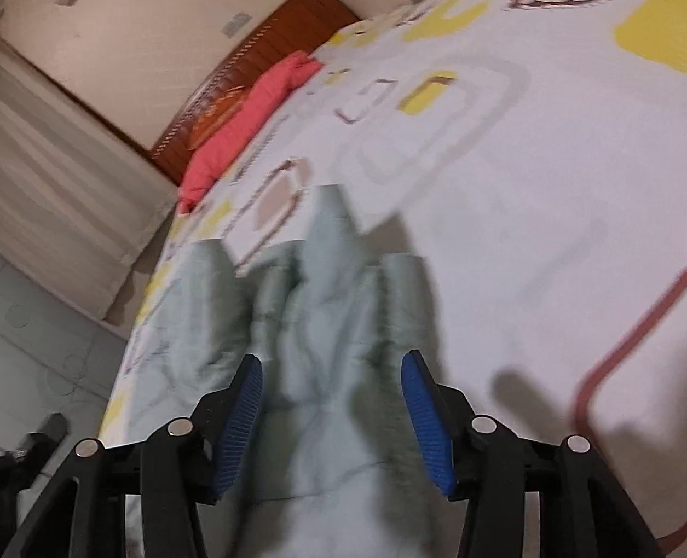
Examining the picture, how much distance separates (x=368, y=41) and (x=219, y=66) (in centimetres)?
105.2

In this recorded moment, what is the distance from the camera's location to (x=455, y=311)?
0.613 ft

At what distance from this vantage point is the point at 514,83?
24.8 centimetres

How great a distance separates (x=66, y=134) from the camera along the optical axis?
134.8 cm

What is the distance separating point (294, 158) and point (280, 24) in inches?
55.09

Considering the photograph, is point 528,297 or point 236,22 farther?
point 236,22

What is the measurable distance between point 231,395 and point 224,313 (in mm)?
132

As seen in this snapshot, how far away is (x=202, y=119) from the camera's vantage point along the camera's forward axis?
4.346 ft

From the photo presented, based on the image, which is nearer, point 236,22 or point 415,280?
point 415,280

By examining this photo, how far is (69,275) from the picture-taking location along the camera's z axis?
6.054ft

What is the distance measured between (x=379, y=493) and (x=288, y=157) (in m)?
0.61

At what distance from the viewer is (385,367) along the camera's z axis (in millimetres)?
169

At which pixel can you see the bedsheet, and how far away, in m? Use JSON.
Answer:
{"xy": [574, 238], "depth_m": 0.150}

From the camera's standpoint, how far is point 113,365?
2.06m

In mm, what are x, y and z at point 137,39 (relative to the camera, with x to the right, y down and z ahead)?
(-1142, -1349, 1246)

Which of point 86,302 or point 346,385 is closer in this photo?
point 346,385

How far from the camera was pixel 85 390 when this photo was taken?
171.8 cm

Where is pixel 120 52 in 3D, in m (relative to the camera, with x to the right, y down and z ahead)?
(-1.254, -1.289, 1.256)
